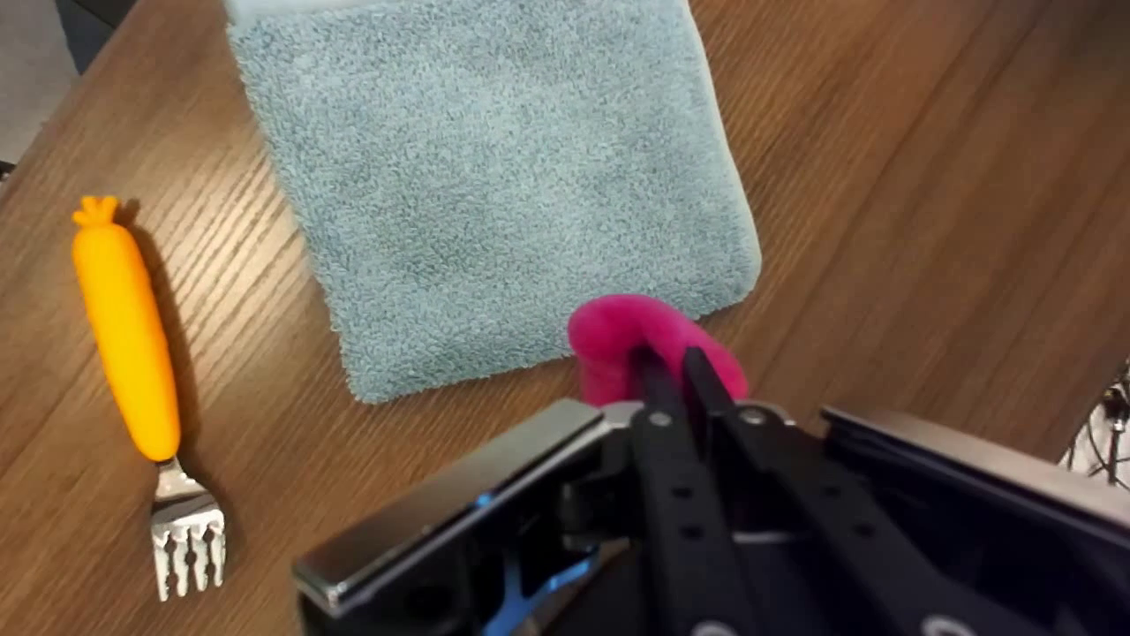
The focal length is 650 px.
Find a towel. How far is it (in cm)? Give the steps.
Location: (503, 193)
Edge pixels: (293, 208), (712, 86)
Size in the image = √((712 - 293)² + (208 - 86)²) = 436 px
True size ≈ 16.6 cm
Depth = focal length × true size / size in the image = 650 × 16.6 / 436 = 24.7 cm
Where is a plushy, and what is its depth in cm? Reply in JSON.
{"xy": [613, 331], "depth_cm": 18.3}
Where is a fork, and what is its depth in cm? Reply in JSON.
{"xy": [124, 336], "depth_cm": 23.7}
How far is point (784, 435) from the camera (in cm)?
12.0
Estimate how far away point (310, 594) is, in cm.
8.2
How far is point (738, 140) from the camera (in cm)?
28.1
